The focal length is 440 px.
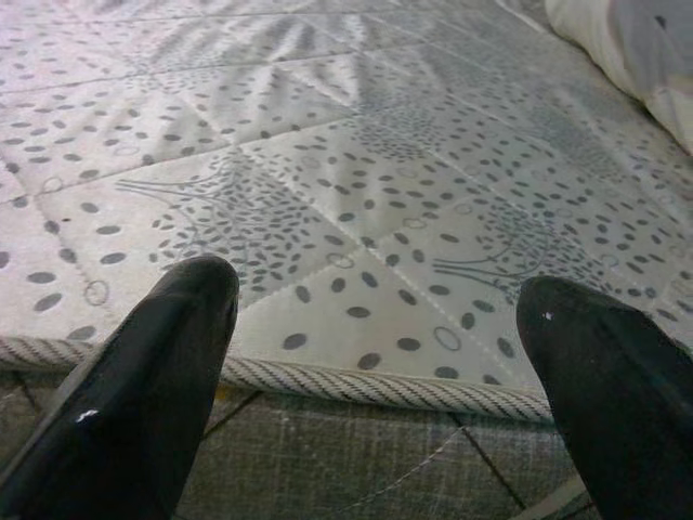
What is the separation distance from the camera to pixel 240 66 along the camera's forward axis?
328 millimetres

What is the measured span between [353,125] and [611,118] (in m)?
0.266

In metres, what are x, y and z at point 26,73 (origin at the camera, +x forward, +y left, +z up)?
(0.266, 0.198, 0.114)

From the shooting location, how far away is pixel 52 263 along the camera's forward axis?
0.535 ft

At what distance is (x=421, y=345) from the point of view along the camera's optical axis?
16.5cm

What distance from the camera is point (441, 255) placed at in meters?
0.205

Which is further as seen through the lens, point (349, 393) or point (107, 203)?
point (107, 203)

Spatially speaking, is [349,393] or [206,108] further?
[206,108]

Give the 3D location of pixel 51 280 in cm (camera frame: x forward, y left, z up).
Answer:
(15.8, 10.8, -0.7)

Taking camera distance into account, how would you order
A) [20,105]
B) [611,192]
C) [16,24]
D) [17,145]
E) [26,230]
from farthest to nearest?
[16,24]
[611,192]
[20,105]
[17,145]
[26,230]

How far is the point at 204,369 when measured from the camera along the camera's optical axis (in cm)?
8.1

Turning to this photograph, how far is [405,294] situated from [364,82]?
226 millimetres

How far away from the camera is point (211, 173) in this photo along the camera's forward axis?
0.221 metres

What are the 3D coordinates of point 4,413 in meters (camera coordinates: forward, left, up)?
(0.136, 0.107, -0.047)

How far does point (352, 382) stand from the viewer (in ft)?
0.478

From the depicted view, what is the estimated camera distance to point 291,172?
23.4cm

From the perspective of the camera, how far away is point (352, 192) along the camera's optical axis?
230 millimetres

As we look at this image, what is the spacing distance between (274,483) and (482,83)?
1.223 feet

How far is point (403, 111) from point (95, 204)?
21.3cm

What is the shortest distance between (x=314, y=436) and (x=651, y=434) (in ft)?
0.346

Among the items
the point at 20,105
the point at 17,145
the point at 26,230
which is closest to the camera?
the point at 26,230

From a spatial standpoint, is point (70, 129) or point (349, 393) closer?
point (349, 393)

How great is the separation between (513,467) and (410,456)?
3.7cm
